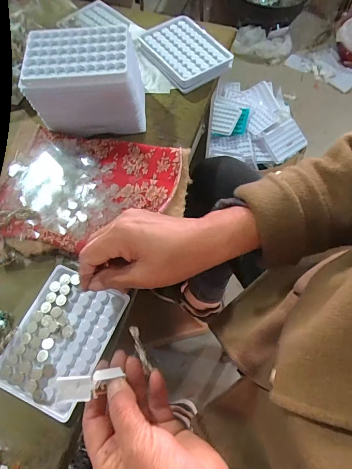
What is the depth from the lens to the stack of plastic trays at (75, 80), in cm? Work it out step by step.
Edge pixels: (18, 87), (144, 87)
Real size across the line of sight: about 16.2 cm
Size in the image = 144 - 18 = 126 px
Focal length: about 310 px
Distance = focal length * real size / size in the image = 310 * 16.2 / 126 = 39.9 cm
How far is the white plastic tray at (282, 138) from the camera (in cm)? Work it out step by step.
Edge pixels: (268, 152), (302, 132)
Real size across the line of sight: about 11.5 cm
Size in the image = sqrt((302 - 268)^2 + (152 - 132)^2) = 39 px
Distance = focal length * real size / size in the image = 310 * 11.5 / 39 = 91.4 cm
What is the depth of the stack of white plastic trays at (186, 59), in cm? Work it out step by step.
Edge pixels: (159, 24), (212, 80)
Real size across the line of sight: about 11.9 cm
Size in the image = sqrt((212 - 159)^2 + (80 - 24)^2) = 77 px
Distance = focal length * real size / size in the image = 310 * 11.9 / 77 = 47.9 cm
